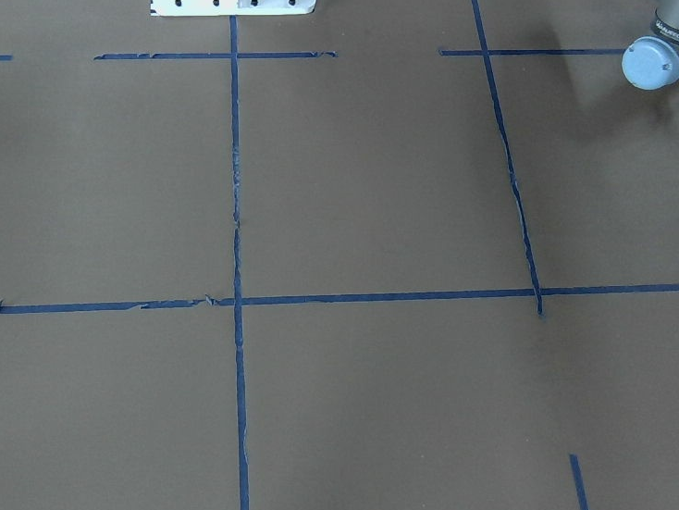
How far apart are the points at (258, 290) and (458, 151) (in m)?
0.369
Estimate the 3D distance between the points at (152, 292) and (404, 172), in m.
0.396
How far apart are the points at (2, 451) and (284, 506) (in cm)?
33.8
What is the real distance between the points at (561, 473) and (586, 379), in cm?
12.4
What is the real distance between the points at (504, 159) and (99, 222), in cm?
59.3
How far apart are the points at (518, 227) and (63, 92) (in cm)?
69.5
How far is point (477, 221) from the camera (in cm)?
89.8
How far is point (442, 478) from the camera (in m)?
0.755
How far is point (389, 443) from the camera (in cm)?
77.1
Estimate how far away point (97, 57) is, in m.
0.982
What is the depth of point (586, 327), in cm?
84.2
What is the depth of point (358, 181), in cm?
91.6
